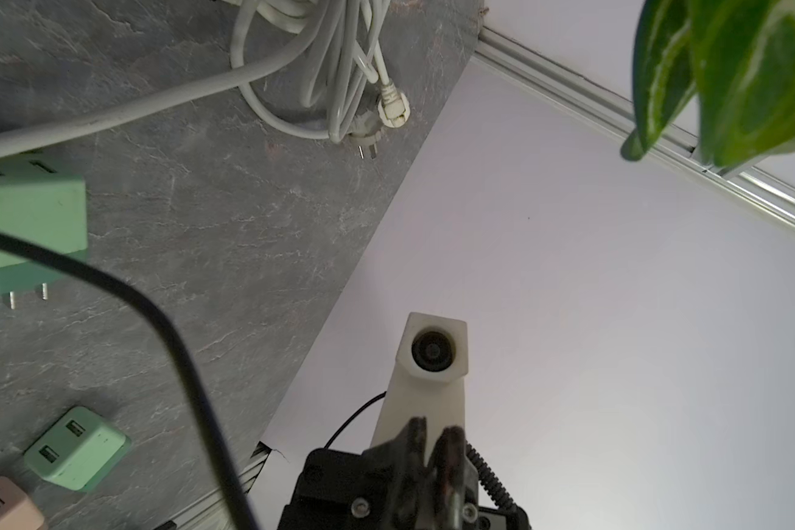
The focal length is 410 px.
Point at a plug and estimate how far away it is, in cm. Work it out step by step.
Pixel: (81, 449)
Edges: (51, 427), (104, 476)
Span in the image = √((104 − 51)² + (476 − 427)²) = 72 px
Real span ≈ 4.8 cm
Depth = focal length × real span / span in the image = 410 × 4.8 / 72 = 27.3 cm
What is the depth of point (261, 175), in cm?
31.4
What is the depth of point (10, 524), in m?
0.23
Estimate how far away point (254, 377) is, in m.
0.49
